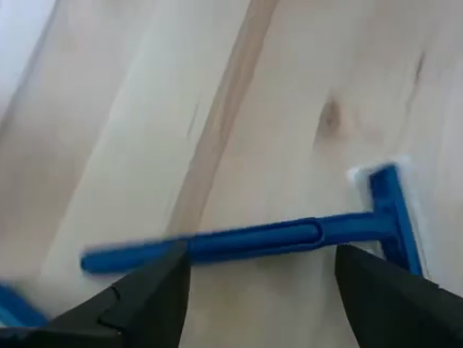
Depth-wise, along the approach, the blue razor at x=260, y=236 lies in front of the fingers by 0.5 cm.
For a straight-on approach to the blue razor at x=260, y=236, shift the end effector 0.1 cm to the left and 0.5 cm up.
